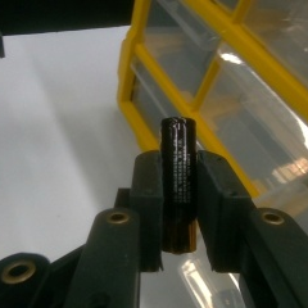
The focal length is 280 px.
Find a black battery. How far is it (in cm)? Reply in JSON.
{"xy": [177, 179], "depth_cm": 9.2}
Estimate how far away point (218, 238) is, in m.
0.076
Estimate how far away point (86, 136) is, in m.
0.386
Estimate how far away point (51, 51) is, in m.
0.475
